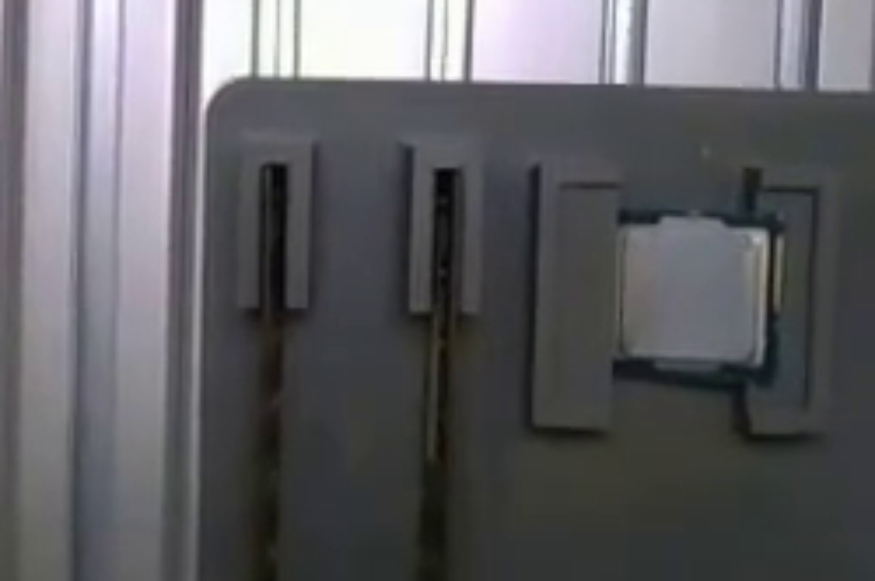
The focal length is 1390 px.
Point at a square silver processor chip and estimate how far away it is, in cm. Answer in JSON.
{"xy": [691, 271], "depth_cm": 29.7}
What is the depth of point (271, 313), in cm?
29.9
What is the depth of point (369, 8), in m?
0.309
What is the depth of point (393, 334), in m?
0.303
